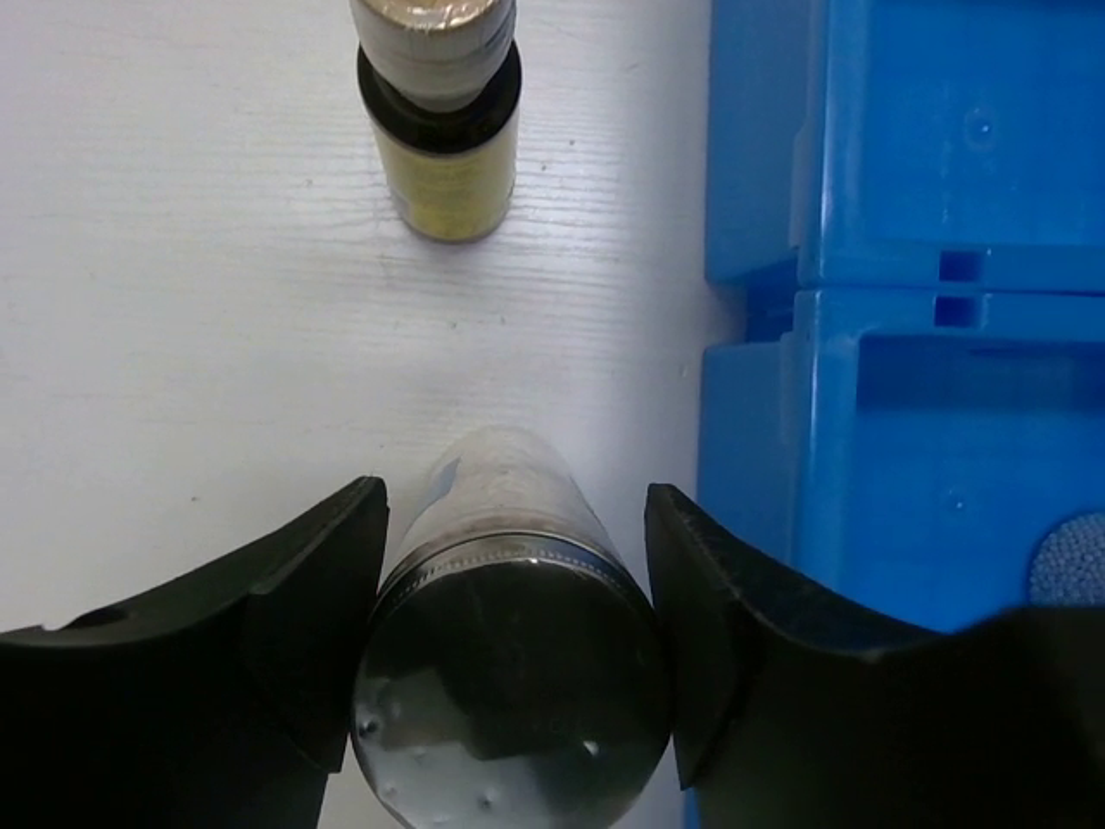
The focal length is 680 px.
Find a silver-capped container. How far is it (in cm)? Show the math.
Location: (511, 698)
Edges: (370, 628), (656, 628)
Size in the image = 656 − 370 = 286 px
Actual size ≈ 4.3 cm
Distance from the camera = focal length × actual size ÷ size in the image = 680 × 4.3 ÷ 286 = 10.2 cm
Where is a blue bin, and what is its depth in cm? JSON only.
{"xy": [903, 142], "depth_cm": 26.5}
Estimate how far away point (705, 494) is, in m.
0.259
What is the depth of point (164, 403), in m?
0.248
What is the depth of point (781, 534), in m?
0.176
